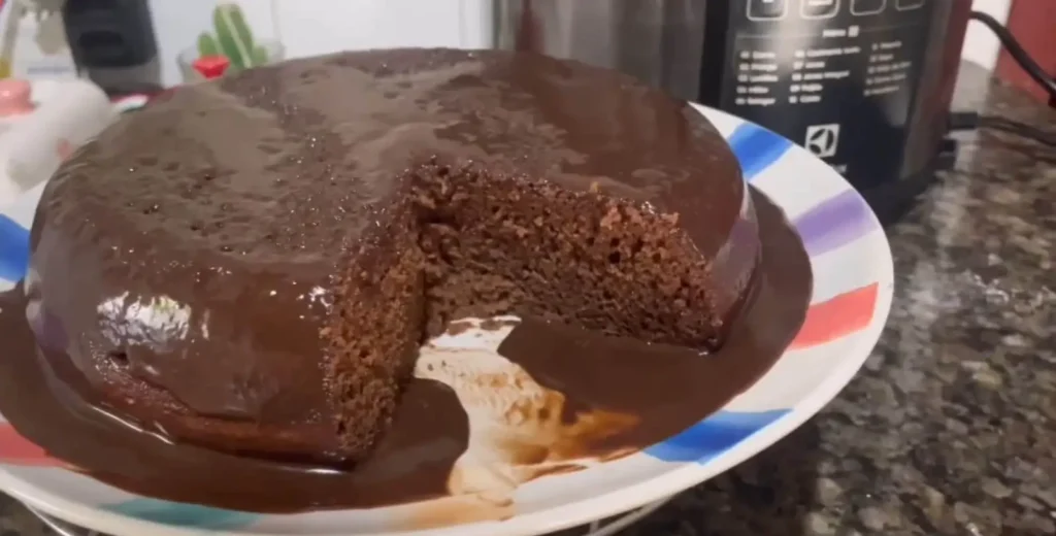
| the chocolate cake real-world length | 0.215 meters |
